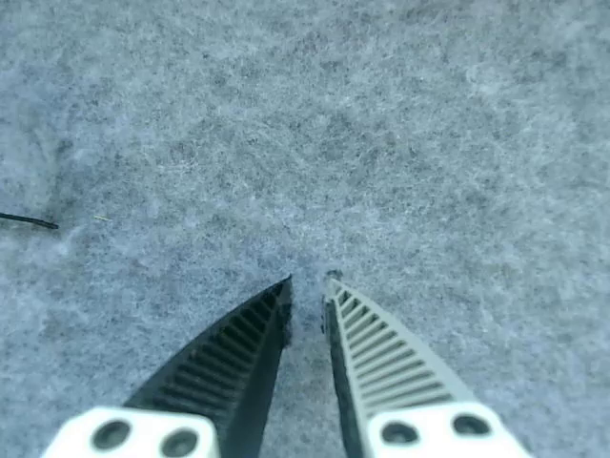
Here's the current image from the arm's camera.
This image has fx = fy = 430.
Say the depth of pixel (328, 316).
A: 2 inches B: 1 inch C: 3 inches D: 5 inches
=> D
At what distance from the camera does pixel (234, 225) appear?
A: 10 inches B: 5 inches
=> B
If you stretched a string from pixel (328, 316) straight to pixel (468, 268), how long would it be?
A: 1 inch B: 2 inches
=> B
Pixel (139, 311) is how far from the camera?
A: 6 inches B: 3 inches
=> A
